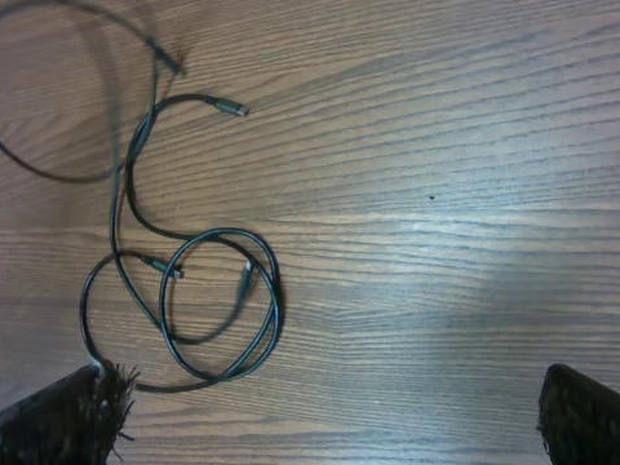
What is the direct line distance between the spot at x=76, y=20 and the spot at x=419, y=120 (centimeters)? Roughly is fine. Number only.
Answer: 38
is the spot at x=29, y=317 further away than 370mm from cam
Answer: yes
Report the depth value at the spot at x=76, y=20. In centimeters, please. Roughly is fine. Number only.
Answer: 45
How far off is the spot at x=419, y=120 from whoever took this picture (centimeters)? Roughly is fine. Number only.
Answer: 30
